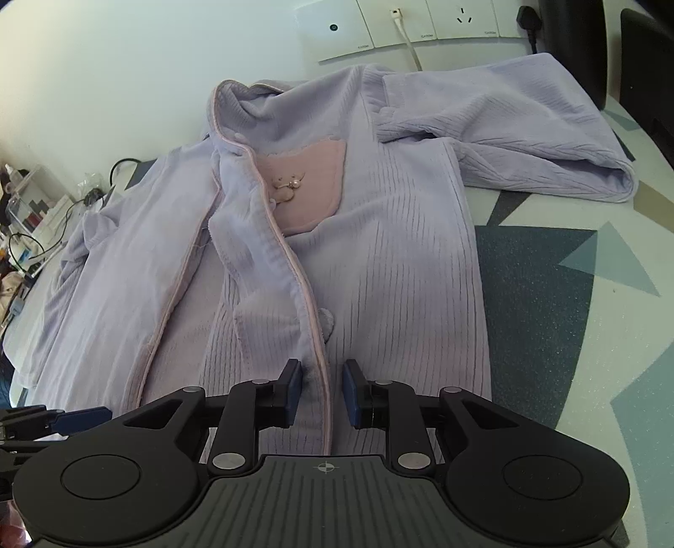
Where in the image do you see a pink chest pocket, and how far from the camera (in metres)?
(311, 185), 0.271 metres

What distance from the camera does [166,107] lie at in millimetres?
477

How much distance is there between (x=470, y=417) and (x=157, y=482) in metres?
0.072

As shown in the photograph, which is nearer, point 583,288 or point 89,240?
point 583,288

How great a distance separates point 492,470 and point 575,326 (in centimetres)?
13.9

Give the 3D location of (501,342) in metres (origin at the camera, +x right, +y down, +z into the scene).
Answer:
(0.096, 0.029, 0.149)

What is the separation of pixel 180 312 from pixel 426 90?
324 millimetres

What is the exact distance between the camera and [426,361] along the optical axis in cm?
13.8

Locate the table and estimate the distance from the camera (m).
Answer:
[568, 295], 0.145 m

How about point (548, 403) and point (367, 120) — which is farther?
point (367, 120)

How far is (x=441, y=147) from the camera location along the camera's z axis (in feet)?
0.682

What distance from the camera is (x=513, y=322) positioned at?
153 millimetres

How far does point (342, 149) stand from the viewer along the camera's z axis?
0.917ft

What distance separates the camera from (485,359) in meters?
0.133

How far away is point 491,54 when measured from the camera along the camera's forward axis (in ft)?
0.924

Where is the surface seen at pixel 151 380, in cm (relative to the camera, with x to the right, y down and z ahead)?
(-14.5, 7.7, 23.0)

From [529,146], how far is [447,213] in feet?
0.308

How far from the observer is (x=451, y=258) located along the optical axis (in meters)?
0.165

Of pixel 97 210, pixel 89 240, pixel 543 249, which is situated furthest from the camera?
pixel 97 210
